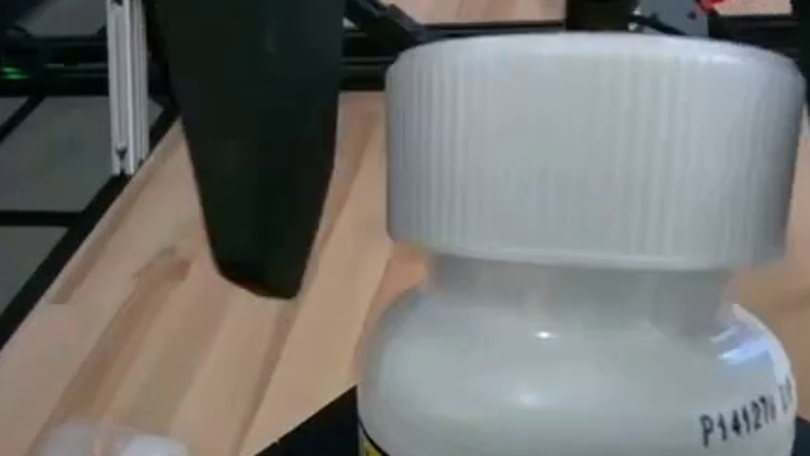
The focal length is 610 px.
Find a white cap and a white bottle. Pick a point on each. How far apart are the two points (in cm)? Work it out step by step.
White cap: at (593, 147), depth: about 5.4 cm
White bottle: at (576, 396), depth: about 5.6 cm
Gap in the image plane: about 2.3 cm
Depth gap = 5.6 - 5.4 = 0.2 cm
Straight-line distance = sqrt(gap in the image plane^2 + depth gap^2) = sqrt(2.3^2 + 0.2^2) = 2.3 cm
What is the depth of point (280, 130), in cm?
4.6
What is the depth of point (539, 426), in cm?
5.5
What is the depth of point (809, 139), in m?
0.416
